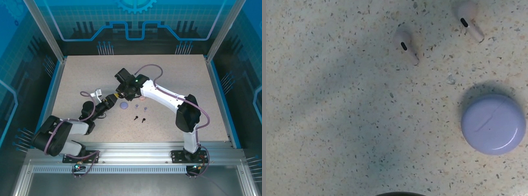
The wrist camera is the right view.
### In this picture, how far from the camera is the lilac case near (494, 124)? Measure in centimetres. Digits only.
19.3

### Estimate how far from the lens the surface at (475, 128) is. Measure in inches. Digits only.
7.9

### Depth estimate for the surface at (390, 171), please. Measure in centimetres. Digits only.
28.0

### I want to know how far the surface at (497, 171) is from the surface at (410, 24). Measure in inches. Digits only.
5.9

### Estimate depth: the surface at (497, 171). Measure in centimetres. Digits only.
21.8

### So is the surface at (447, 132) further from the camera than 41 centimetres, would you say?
Nope.

